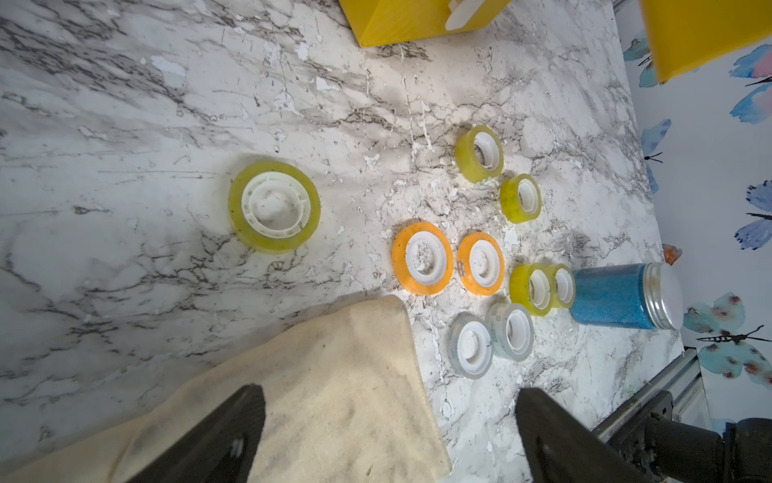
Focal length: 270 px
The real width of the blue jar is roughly 2.4 in.
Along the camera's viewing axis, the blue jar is 10.7 in out.
